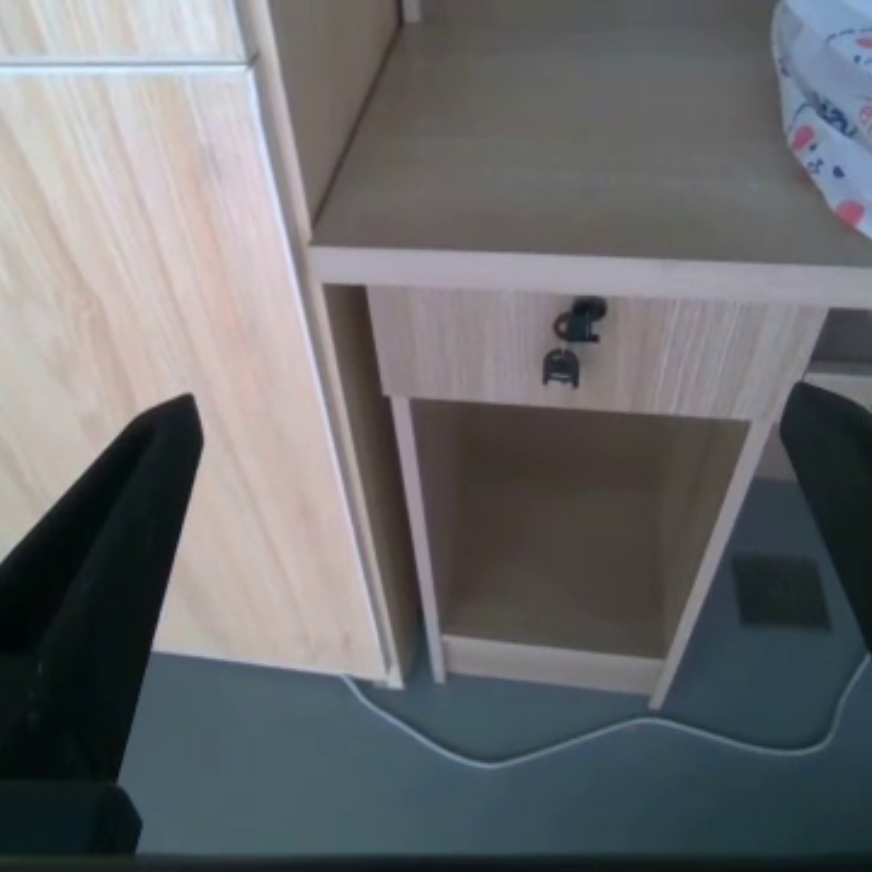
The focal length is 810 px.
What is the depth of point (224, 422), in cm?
62.0
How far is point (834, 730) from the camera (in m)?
0.939
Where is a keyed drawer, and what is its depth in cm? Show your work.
Position in the image: (696, 359)
Edge pixels: (376, 342), (804, 364)
Size in pixels = sqrt((804 - 376)^2 + (364 - 342)^2) = 429 px
True size ≈ 28.0 cm
Depth = focal length * true size / size in pixels = 810 * 28.0 / 429 = 52.9 cm
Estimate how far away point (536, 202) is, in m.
0.504
